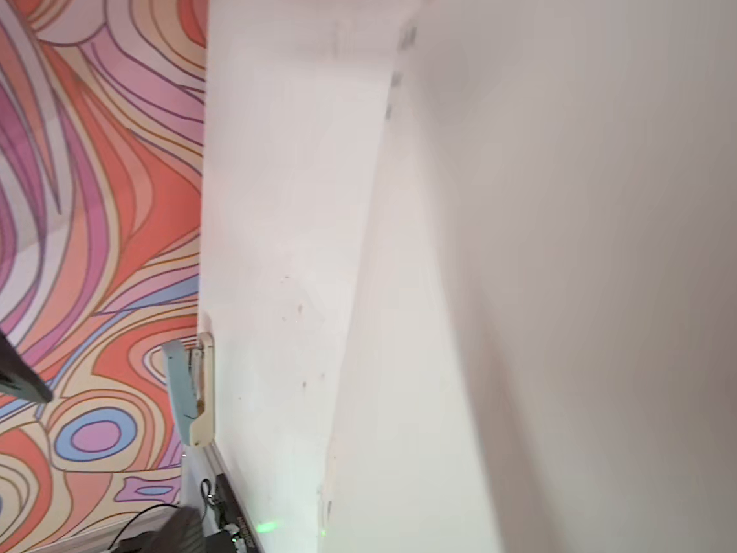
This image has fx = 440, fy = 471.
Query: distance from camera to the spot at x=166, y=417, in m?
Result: The camera is 0.753 metres from the spot at x=166, y=417.
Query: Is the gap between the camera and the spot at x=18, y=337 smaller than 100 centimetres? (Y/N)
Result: Y
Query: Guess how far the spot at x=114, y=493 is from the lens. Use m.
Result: It's roughly 0.748 metres from the lens.
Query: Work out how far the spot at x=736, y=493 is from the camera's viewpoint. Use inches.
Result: Roughly 5.8 inches.
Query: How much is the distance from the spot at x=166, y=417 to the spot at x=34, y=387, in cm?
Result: 62.9 centimetres
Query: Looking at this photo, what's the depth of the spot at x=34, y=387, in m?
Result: Somewhere near 0.190 metres.
